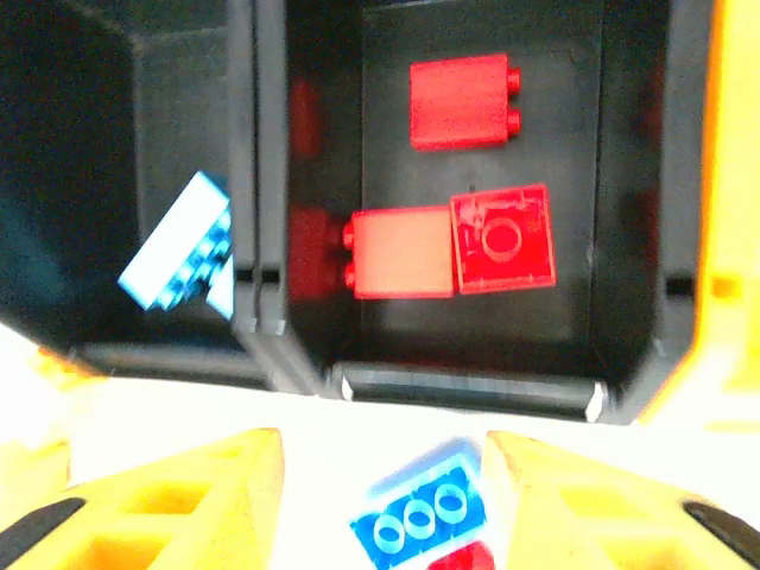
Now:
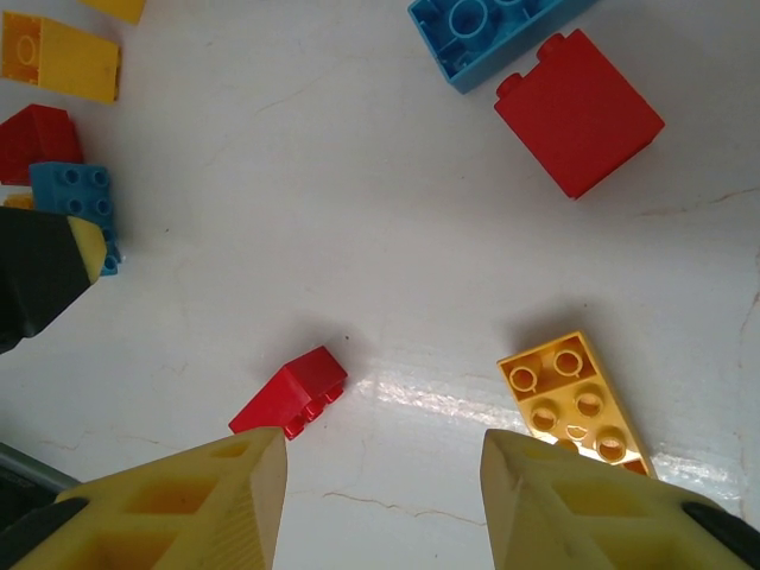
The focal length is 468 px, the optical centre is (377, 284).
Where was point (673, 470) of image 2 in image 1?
out of view
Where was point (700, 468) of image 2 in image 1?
out of view
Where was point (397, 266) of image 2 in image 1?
out of view
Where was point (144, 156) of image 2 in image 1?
hidden
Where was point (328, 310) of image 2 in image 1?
out of view
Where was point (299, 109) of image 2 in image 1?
hidden
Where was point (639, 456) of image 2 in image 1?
out of view
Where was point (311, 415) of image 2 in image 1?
out of view
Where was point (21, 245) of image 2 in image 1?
out of view
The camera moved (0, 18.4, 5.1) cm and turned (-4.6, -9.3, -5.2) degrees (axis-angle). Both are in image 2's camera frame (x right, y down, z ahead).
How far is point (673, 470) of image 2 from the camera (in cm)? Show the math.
In image 1: out of view, so can't triangulate
Depth ≈ 16.8 cm
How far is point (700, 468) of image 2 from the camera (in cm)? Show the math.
In image 1: out of view, so can't triangulate
Depth ≈ 16.5 cm
